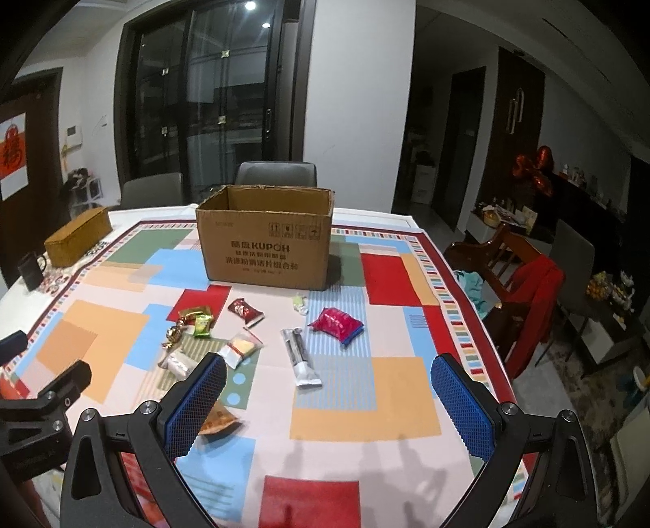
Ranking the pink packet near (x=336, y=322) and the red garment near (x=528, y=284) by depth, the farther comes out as the red garment.
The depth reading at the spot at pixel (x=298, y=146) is 137 cm.
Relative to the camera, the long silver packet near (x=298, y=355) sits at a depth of 32 cm.
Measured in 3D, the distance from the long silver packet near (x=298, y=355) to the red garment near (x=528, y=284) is 68 cm.
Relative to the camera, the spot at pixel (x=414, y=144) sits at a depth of 327 cm.
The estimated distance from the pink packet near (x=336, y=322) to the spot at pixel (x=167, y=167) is 200 cm.
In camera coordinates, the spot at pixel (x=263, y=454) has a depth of 22 cm.
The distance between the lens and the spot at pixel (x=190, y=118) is 131 cm.
